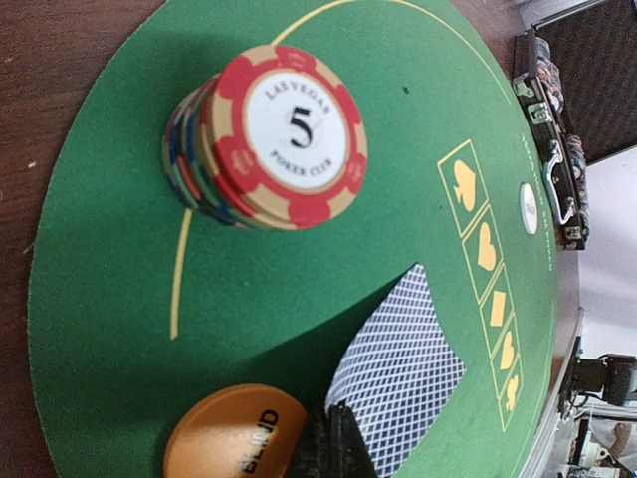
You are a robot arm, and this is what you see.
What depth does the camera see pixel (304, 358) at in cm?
Around 10.0 cm.
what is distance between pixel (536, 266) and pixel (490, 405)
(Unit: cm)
Around 15.7 cm.
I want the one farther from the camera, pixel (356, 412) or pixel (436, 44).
Pixel (436, 44).
